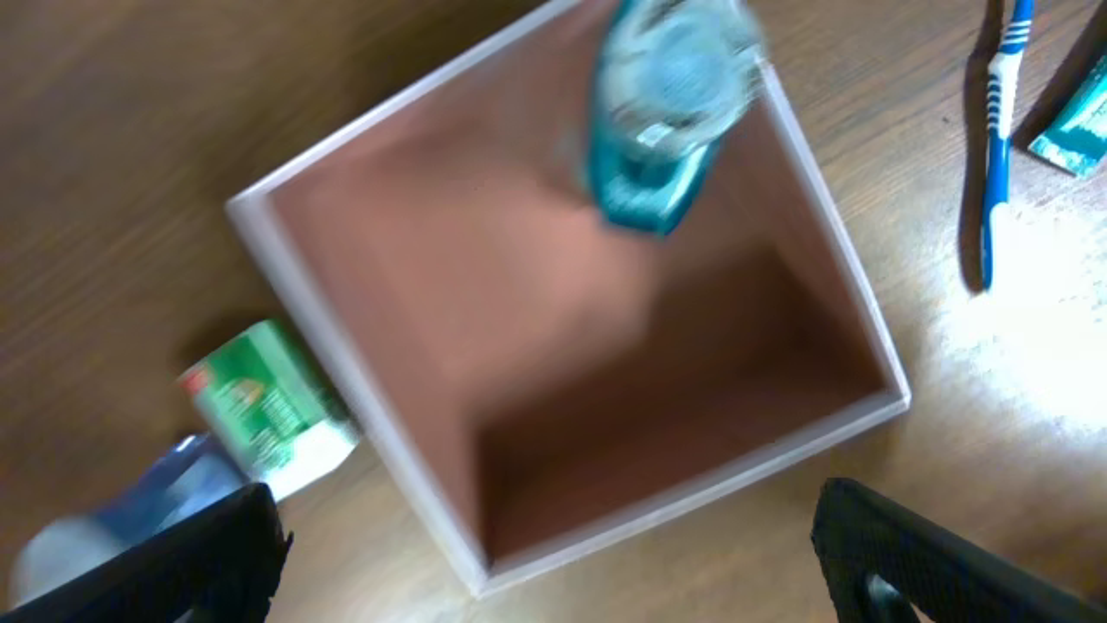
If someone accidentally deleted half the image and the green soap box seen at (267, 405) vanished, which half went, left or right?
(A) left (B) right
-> A
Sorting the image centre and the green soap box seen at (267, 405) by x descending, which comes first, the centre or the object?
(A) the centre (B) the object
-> A
